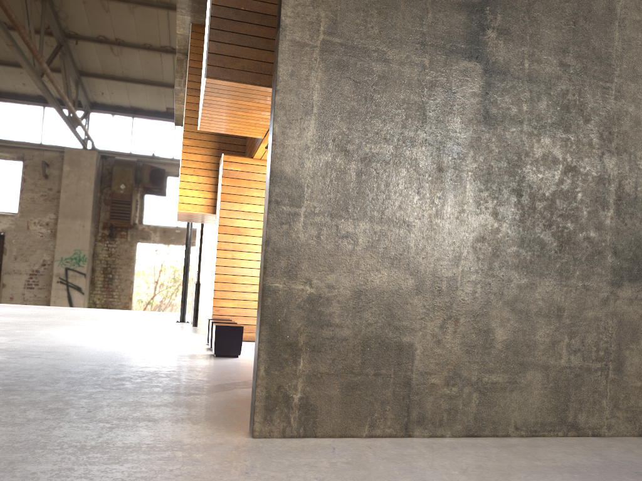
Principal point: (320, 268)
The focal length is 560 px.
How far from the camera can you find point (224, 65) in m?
5.99

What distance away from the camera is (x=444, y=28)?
135 inches

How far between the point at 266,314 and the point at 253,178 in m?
6.50

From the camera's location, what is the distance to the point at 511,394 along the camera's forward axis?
346 centimetres

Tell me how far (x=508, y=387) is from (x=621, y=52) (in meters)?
2.39

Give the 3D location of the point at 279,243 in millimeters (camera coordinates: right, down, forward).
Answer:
(-235, -137, 3125)

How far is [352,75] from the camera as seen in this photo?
3.27 m

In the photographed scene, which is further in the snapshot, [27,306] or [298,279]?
[27,306]

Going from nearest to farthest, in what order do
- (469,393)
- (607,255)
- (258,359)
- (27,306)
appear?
(258,359), (469,393), (607,255), (27,306)

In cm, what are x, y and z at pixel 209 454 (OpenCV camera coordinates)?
(-54, 91, 270)

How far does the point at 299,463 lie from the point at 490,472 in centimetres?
93

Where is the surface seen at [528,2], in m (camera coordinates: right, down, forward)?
(1.35, -1.72, 3.60)

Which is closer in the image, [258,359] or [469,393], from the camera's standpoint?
[258,359]

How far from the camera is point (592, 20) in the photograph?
146 inches

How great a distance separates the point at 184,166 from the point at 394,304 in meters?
7.79

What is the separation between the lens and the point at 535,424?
349 centimetres

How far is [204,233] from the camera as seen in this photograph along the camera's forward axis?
13051 mm

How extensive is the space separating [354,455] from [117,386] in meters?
2.37

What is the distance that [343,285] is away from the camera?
3.21 metres

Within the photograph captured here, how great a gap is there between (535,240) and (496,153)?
608mm

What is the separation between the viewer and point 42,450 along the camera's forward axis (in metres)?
2.60

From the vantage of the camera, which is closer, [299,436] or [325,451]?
[325,451]

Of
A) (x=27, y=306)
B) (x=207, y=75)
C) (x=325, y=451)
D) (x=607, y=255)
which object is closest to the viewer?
(x=325, y=451)
